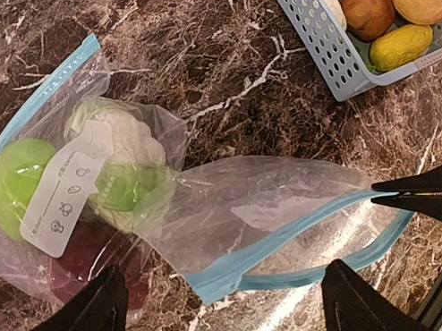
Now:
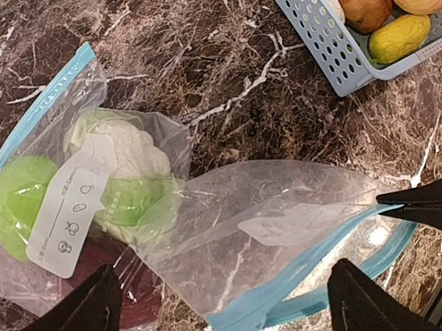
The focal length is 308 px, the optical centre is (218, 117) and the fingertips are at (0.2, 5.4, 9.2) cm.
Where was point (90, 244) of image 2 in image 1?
[82, 227]
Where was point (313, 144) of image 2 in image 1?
[309, 146]
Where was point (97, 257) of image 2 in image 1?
[88, 239]
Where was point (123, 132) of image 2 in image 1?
[121, 121]
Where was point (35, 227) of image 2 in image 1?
[30, 206]
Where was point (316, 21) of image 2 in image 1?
[317, 25]
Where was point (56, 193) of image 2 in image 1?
[53, 174]
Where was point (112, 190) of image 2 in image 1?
[107, 175]
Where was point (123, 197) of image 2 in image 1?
[117, 182]
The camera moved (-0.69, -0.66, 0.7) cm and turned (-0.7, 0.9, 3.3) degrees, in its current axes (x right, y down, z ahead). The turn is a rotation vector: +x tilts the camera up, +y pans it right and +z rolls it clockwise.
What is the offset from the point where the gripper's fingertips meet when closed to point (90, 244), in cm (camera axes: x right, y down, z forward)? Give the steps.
Match in image 1: (82, 227)
Lens distortion: too large to triangulate
Depth by eye ≈ 17.9 cm
Right of the camera ≈ -8.4 cm
Down from the camera ≈ 8.4 cm
From the fingertips = (right, down, depth) - fingertips = (-8.4, 8.4, 17.9) - (0.2, 5.4, 9.2) = (-8.6, 3.0, 8.7) cm
Between the fingers? no
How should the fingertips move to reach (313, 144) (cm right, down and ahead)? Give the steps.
Match in image 1: (309, 146)
Lens distortion: small
Corrected for the turn = (309, 146) rotated by (0.7, -0.9, -3.3) degrees = (305, 137)
Disparity in x = 305 - 313 = -8 px, too small to triangulate
Depth by eye ≈ 30.6 cm
Right of the camera ≈ 9.8 cm
Down from the camera ≈ 2.8 cm
From the fingertips = (right, down, depth) - fingertips = (9.8, 2.8, 30.6) - (0.2, 5.4, 9.2) = (9.6, -2.6, 21.4) cm
Between the fingers? no
